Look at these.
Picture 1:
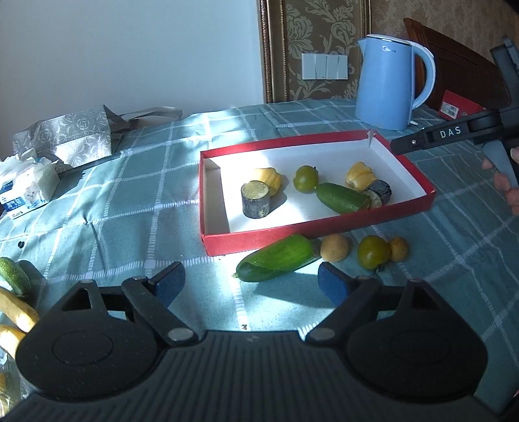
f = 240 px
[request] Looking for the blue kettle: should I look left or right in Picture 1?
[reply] right
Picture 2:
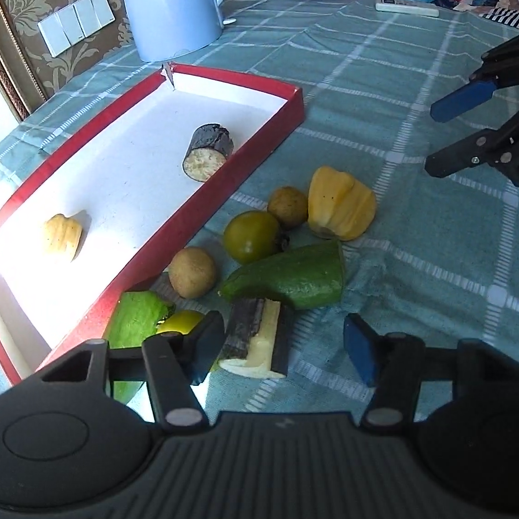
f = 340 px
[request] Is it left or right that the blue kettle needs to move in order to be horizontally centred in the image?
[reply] right
